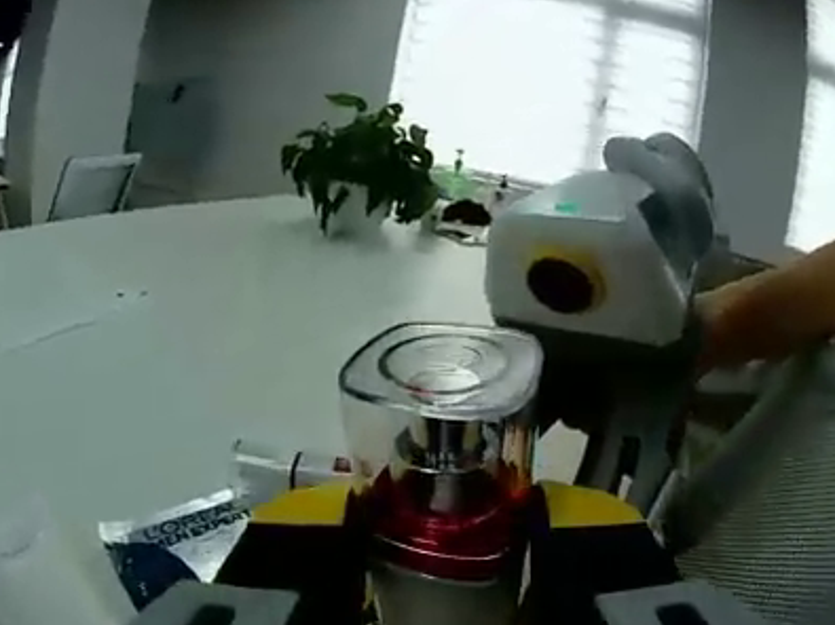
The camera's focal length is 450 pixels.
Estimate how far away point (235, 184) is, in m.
2.704
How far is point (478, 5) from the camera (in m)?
2.216
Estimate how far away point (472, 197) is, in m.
1.742
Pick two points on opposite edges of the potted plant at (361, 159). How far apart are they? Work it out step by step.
Actual size ~ 35.1 cm
Edge pixels: (284, 170), (429, 151)
Size in the image = sqrt((429 - 284)**2 + (170 - 151)**2) = 146 px
